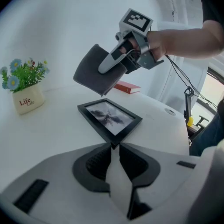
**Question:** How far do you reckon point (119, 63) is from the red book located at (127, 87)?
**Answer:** ~245 millimetres

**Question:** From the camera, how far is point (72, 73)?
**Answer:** ~347 millimetres

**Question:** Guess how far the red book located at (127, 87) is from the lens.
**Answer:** ~389 millimetres

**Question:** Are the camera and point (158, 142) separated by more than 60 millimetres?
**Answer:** yep

